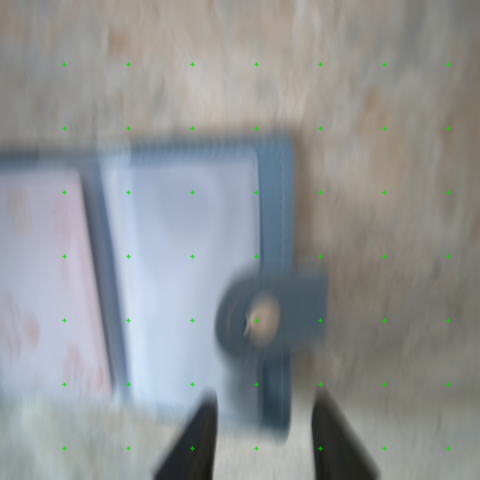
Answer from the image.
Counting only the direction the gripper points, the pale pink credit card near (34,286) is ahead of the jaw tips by 3.3cm.
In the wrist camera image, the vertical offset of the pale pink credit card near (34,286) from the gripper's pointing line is 2.9cm up.
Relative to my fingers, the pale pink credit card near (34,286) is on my left.
